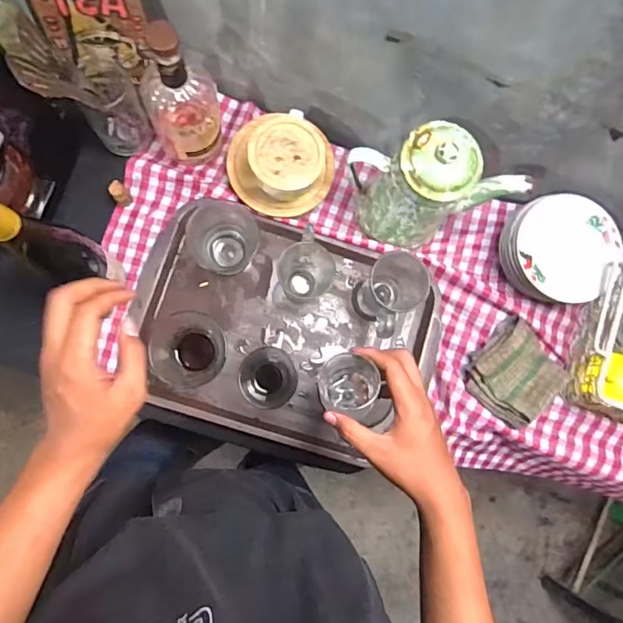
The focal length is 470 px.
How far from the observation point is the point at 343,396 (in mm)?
478

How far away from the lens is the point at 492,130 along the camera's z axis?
0.61 metres

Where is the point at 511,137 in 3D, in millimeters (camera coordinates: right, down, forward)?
(261, -226, 617)

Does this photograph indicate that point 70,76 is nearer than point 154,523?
No

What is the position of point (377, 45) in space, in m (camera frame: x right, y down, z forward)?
(0.076, -0.306, 0.546)

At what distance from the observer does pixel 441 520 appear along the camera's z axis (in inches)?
15.90

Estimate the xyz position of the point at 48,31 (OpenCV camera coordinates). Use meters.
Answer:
(-0.334, -0.356, 0.602)

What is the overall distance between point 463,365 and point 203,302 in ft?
1.29

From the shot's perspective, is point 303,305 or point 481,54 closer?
point 481,54

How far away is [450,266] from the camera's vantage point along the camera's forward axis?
72.5 centimetres

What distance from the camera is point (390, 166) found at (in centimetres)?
59.1

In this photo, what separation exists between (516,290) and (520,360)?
4.07 inches

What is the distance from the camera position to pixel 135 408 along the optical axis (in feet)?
1.21

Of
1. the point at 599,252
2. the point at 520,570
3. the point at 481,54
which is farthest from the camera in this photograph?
the point at 520,570

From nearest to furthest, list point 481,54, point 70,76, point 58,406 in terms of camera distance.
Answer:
point 58,406, point 481,54, point 70,76

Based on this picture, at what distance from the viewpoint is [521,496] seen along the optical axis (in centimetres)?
146.6

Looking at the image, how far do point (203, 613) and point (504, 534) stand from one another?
1.44 m

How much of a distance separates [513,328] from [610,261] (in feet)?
0.53

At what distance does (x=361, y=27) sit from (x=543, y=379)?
0.52 meters

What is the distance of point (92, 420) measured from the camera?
0.35 meters

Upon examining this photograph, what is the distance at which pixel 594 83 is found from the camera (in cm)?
48.8

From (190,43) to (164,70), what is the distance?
14.1cm
